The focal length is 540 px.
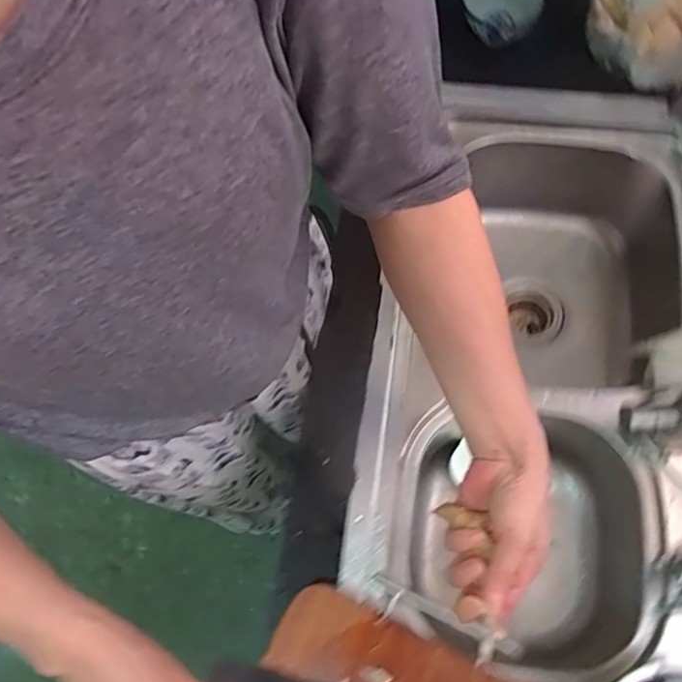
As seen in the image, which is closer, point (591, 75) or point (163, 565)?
point (591, 75)

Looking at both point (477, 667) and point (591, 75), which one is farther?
point (591, 75)

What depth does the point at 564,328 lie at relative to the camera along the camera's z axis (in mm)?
841

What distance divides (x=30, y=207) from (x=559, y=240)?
0.834 metres

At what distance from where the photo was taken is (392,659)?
479 mm

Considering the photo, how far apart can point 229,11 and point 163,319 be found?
0.165 m

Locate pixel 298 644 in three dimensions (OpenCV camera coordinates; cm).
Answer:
(-3.9, 28.6, 49.3)

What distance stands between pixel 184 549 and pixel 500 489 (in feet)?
3.733

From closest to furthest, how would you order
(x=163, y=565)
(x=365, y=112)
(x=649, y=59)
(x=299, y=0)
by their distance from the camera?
(x=299, y=0)
(x=365, y=112)
(x=649, y=59)
(x=163, y=565)

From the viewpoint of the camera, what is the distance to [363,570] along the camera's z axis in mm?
537

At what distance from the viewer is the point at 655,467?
0.567 metres

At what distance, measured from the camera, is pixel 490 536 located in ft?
1.309

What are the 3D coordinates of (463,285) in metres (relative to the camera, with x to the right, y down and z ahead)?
(0.088, -0.038, 0.383)

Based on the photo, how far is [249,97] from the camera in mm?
251

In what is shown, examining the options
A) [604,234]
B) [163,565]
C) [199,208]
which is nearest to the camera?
[199,208]

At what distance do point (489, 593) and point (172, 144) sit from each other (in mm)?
352

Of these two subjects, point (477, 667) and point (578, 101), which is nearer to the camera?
point (477, 667)

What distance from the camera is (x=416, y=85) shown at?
308mm

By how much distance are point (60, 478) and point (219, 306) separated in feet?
4.188

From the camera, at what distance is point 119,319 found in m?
0.310

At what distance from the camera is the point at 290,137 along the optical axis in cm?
29.8

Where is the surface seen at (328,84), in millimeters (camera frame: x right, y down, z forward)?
(-5, -127, 286)

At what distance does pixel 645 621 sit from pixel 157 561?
1.114 metres
